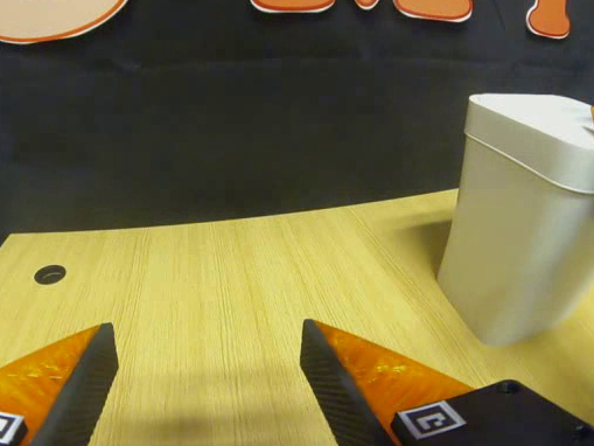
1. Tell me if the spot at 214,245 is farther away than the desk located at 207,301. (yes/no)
Yes
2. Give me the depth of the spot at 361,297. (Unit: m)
0.518
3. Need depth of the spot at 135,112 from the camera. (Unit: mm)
445
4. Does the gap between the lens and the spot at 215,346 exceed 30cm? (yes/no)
Yes
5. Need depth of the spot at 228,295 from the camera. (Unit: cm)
50.3
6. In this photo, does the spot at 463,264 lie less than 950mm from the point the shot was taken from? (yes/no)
Yes
